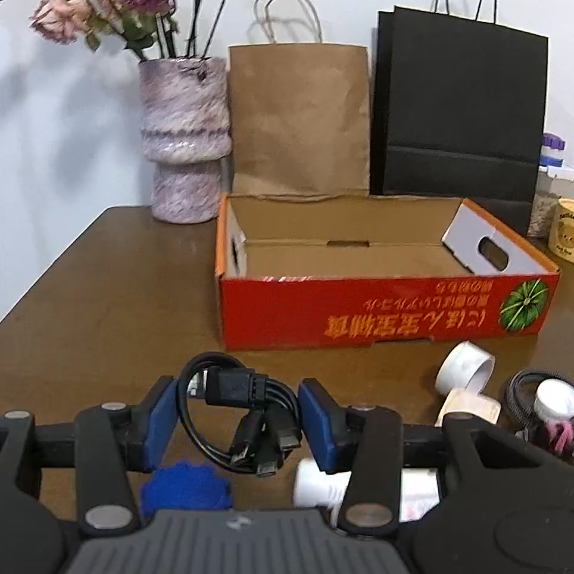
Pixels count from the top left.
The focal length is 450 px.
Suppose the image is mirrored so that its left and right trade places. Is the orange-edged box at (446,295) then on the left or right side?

left

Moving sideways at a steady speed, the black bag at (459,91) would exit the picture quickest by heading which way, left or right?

right

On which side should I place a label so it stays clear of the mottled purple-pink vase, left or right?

right

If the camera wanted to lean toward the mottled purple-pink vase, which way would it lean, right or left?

left

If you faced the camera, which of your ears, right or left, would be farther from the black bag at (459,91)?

right

